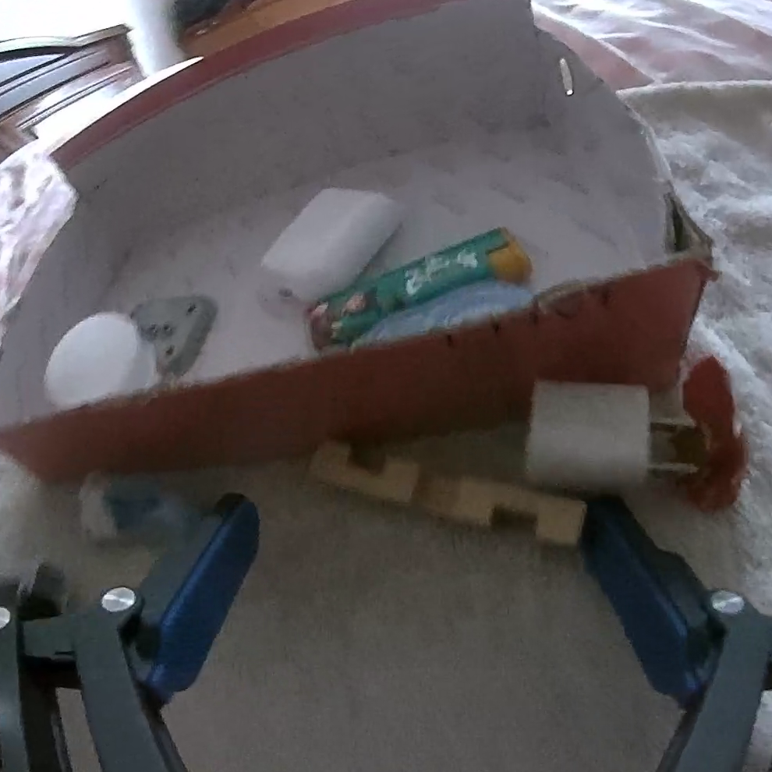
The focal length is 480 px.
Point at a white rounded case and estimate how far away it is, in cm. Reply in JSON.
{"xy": [331, 237], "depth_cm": 17.2}
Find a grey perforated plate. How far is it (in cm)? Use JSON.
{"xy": [175, 326], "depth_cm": 19.2}
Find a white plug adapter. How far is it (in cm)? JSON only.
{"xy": [585, 436], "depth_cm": 10.2}
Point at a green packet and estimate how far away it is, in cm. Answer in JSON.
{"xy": [414, 288], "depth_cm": 15.7}
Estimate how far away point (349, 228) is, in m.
0.172
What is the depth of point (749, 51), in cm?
21.4
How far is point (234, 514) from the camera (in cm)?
9.9
